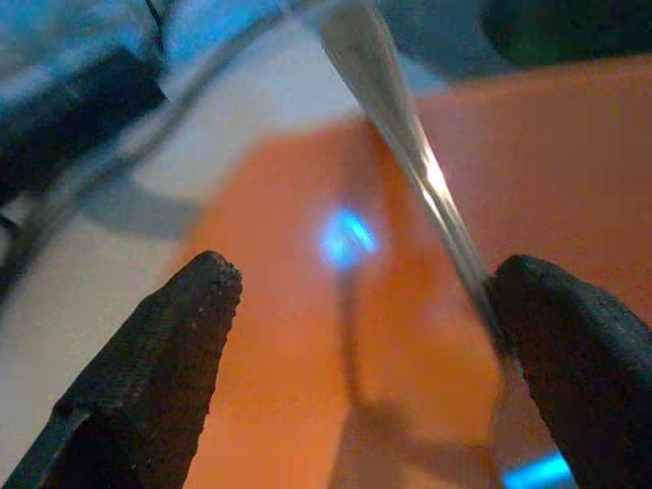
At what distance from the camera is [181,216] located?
0.754 feet

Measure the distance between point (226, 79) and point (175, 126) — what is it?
52mm

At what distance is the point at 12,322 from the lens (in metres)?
0.218

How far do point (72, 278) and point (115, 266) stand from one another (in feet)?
0.084

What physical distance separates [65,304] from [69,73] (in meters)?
0.164

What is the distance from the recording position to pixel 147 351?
0.213 feet

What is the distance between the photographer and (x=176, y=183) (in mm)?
246

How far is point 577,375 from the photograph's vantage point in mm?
71

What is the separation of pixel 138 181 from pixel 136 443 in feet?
0.745

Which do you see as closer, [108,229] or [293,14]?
[108,229]

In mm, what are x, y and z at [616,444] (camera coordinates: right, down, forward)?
(45, 30, 63)

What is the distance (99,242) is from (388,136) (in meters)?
0.194

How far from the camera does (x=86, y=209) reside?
0.252 m

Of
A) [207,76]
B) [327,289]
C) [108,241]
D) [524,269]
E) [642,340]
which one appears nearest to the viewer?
[642,340]

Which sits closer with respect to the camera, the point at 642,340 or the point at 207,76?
the point at 642,340

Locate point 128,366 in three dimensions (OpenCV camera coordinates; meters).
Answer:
(-0.030, 0.018, 0.063)

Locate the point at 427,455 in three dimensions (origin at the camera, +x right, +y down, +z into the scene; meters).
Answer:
(0.030, 0.062, 0.123)

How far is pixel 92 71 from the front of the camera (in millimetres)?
274

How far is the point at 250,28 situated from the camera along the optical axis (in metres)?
0.309

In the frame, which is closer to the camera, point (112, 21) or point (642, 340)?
point (642, 340)

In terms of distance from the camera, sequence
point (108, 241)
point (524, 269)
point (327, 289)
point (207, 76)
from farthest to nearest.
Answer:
point (207, 76), point (108, 241), point (327, 289), point (524, 269)

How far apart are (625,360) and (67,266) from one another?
0.256 m

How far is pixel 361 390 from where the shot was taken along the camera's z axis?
143 millimetres
